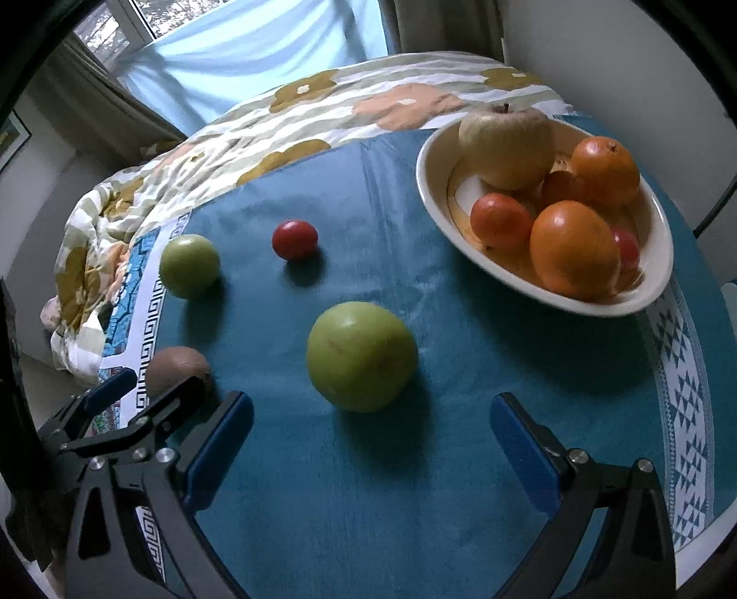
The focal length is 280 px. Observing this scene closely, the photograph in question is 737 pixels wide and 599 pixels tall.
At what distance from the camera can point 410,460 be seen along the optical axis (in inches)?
5.21

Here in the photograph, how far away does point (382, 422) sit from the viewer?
14.4cm

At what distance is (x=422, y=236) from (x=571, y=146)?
0.583 feet

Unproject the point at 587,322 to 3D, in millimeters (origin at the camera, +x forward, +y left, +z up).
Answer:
(136, -134, -5)

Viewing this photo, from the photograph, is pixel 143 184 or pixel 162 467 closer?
pixel 162 467

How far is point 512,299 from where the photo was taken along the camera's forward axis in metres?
0.153

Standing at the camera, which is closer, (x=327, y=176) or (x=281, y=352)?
(x=281, y=352)

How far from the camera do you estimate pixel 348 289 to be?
183mm

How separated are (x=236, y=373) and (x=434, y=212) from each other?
0.165m

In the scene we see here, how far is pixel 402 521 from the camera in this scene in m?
0.119

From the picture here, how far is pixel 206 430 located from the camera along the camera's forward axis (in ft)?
0.250

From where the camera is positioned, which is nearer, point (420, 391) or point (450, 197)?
point (420, 391)

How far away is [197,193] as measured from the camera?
670 millimetres

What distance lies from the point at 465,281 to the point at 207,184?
82.1 centimetres

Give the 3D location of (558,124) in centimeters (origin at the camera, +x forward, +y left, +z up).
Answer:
(16.8, -17.1, 17.3)

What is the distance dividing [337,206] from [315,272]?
64mm

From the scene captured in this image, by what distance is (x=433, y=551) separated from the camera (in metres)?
0.107
